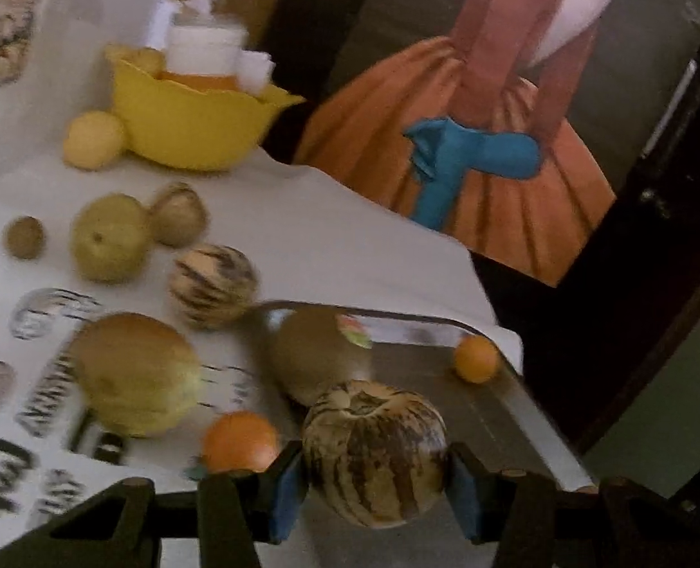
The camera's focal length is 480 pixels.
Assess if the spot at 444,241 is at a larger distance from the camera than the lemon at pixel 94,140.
yes
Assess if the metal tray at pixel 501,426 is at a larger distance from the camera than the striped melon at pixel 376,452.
yes
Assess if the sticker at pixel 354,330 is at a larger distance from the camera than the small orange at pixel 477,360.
no
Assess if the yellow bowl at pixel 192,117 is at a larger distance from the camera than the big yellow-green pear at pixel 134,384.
yes
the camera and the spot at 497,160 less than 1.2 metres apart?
yes
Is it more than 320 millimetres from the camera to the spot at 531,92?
yes
